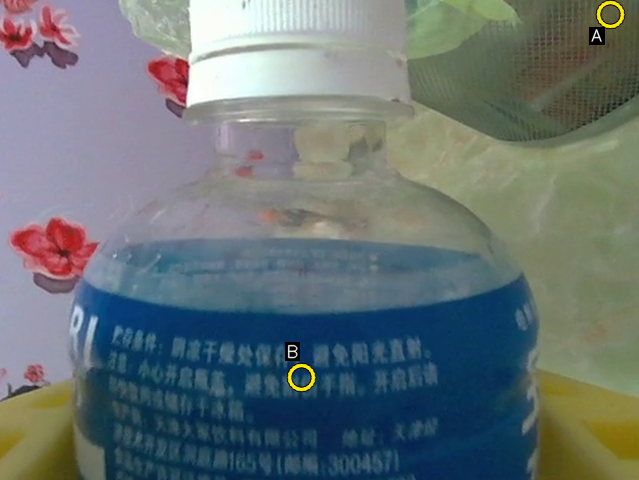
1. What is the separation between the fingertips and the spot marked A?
25.3 cm.
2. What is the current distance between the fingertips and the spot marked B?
3.9 cm.
